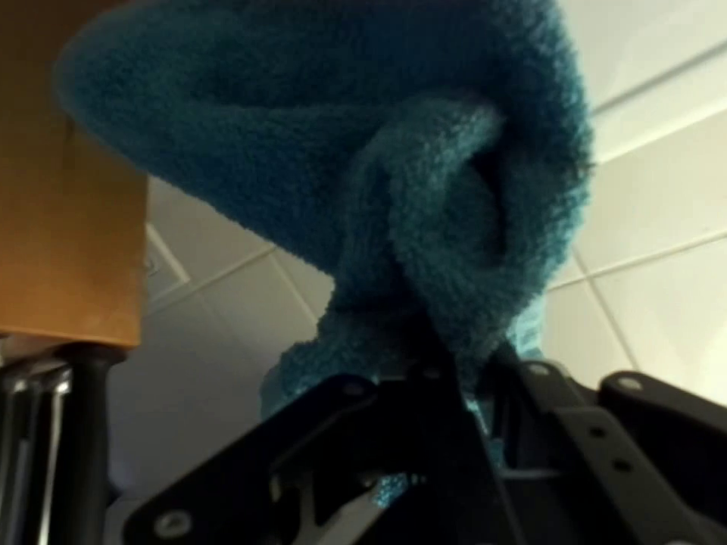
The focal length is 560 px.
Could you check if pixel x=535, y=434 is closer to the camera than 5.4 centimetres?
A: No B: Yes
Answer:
A
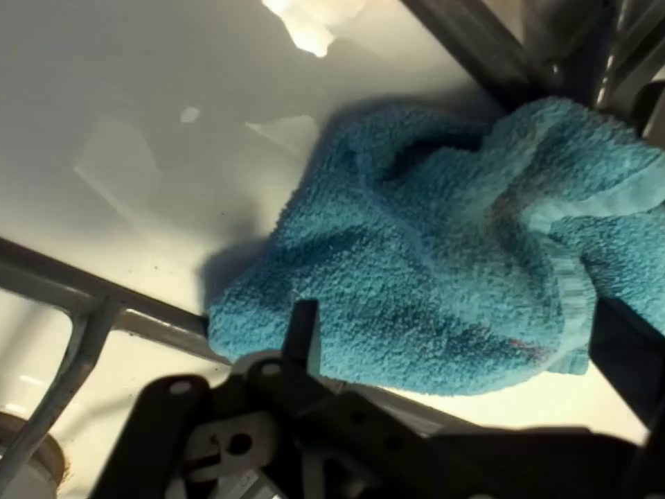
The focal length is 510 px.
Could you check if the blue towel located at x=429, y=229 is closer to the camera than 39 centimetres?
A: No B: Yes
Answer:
B
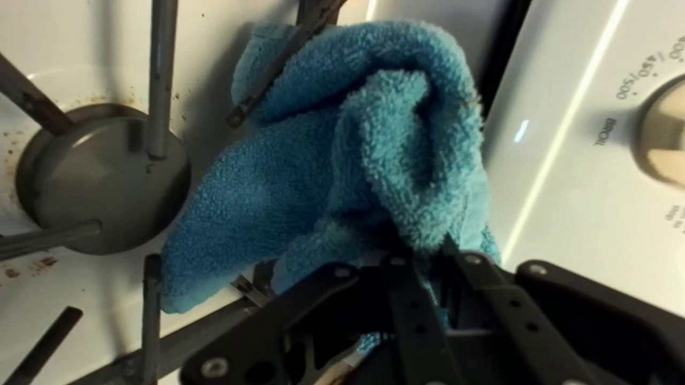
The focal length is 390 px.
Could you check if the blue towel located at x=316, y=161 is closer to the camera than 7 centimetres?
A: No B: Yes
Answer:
A
